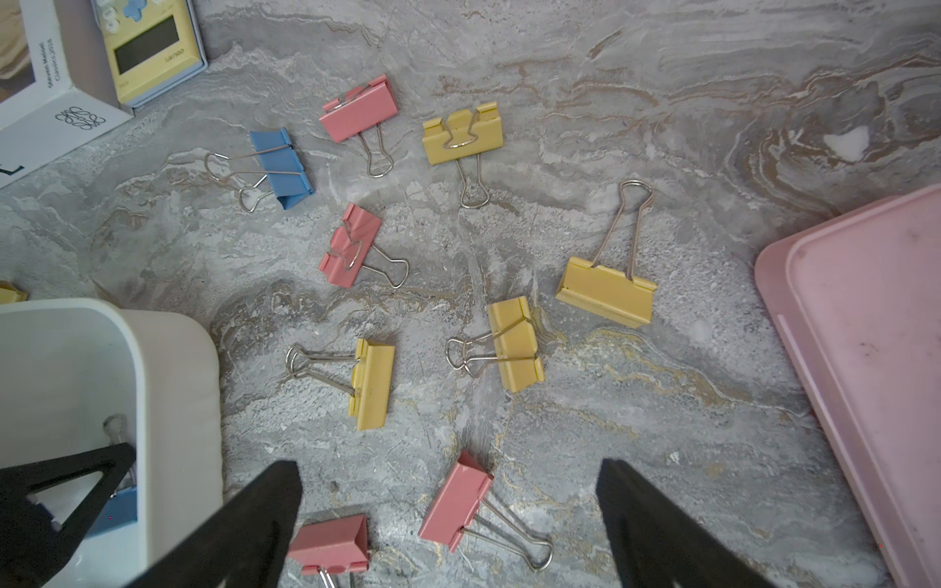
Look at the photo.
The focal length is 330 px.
1. Please estimate the fingertips' distance from the pink clip near [367, 105]. [cm] Format: JSON
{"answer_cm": 21.8}
2. How much does the wrist need to advance for the fingertips to be even with the yellow binder clip near [596, 288] in cm? Format: JSON
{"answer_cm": 11.3}
3. Distance from the end of the fingers to the blue clip near [282, 170], please. [cm] Format: JSON
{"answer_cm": 22.6}
4. how to center the jaws on the yellow binder clip near [596, 288]? left or right, up or down, how much
[cm] Format: JSON Count right and up as positive.
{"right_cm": 8.4, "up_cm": 0.1}
